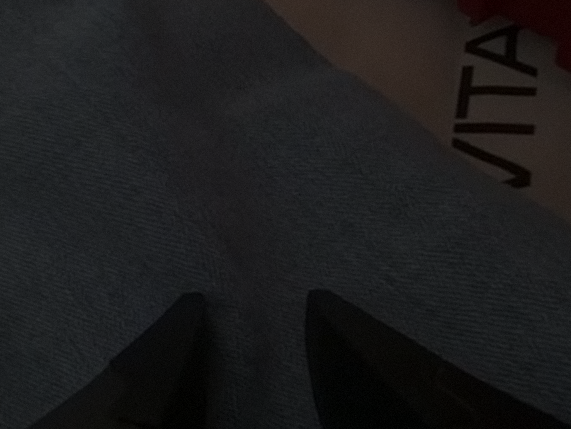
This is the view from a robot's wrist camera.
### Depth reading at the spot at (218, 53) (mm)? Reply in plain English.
The z-distance from the camera to the spot at (218, 53) is 156 mm.

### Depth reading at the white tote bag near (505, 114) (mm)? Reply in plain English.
The camera sees the white tote bag near (505, 114) at a depth of 169 mm.

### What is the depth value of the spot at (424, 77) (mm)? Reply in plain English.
Seen from the camera, the spot at (424, 77) lies at a depth of 180 mm.

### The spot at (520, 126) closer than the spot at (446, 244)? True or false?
false

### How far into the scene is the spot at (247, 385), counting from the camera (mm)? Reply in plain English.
The camera is separated from the spot at (247, 385) by 108 mm.

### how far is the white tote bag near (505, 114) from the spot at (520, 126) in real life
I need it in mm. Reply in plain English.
The real-world distance between the spot at (520, 126) and the white tote bag near (505, 114) is approximately 6 mm.

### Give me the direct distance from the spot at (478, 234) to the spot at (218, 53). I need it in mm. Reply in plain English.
The 3D distance between the spot at (478, 234) and the spot at (218, 53) comes to 83 mm.

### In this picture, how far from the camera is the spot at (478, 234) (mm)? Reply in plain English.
Along the camera's viewing axis, the spot at (478, 234) is 125 mm out.

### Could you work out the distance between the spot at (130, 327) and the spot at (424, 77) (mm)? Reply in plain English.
The estimated distance from the spot at (424, 77) to the spot at (130, 327) is 119 mm.

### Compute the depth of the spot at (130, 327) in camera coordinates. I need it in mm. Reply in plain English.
The picture puts the spot at (130, 327) at a depth of 113 mm.

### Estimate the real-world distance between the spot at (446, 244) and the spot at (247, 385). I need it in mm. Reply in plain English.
The distance of the spot at (446, 244) from the spot at (247, 385) is about 52 mm.

